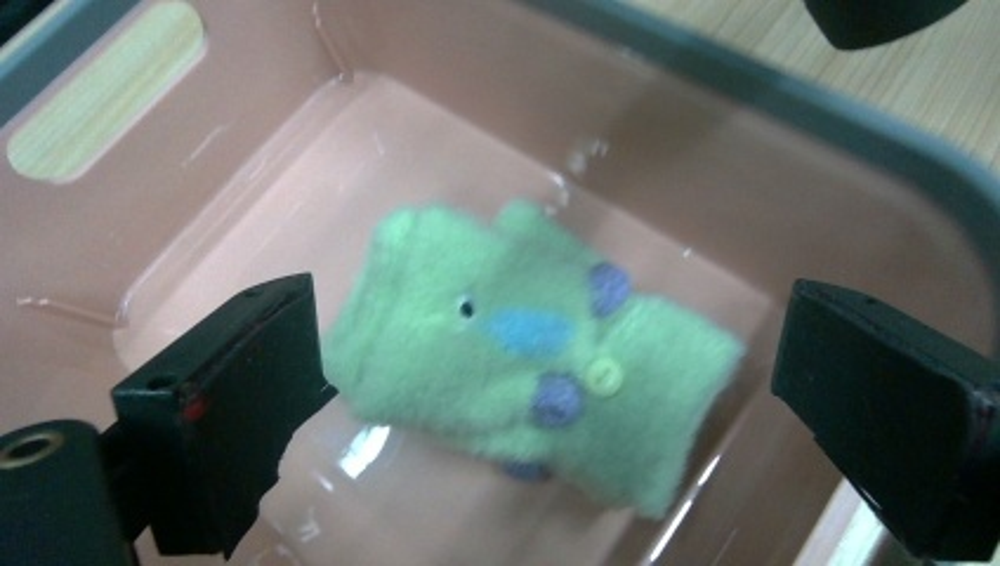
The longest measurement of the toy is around 11 cm.
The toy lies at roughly 14 cm from the camera.
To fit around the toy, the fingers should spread 7 cm.
